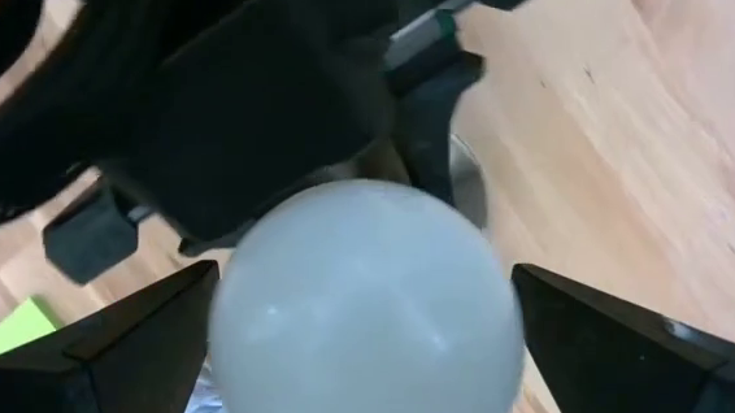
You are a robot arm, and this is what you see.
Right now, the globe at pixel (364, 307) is 34 mm from the gripper tips.
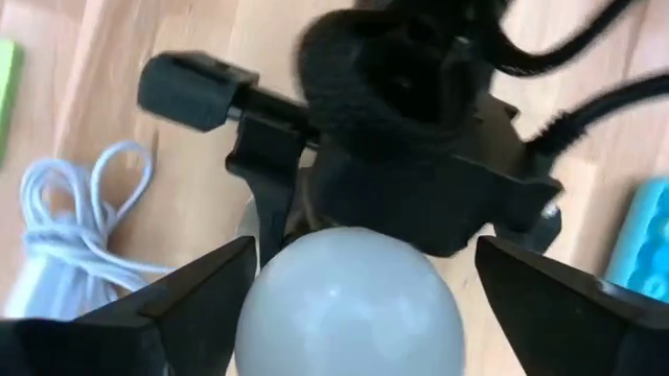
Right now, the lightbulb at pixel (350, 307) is 38 mm from the gripper tips.
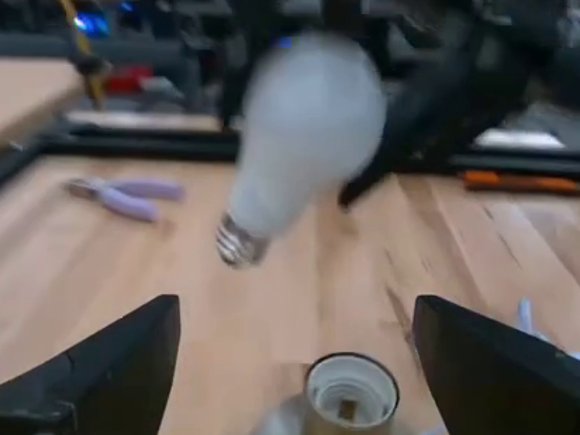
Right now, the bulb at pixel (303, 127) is 89 mm from the gripper tips.
